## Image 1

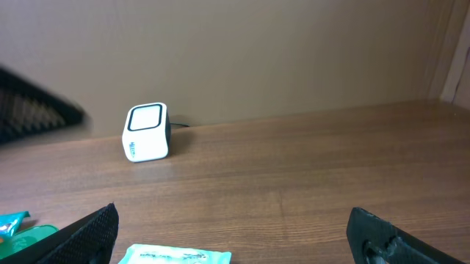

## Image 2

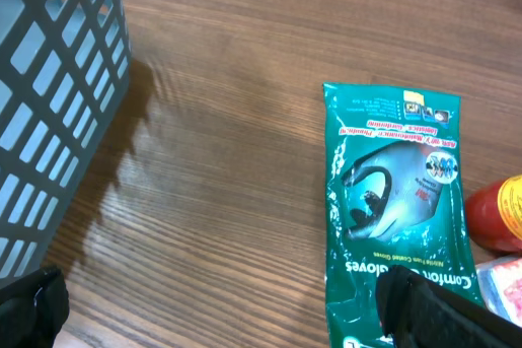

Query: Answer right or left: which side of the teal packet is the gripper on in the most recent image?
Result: left
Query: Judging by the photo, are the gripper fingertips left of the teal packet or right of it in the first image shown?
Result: right
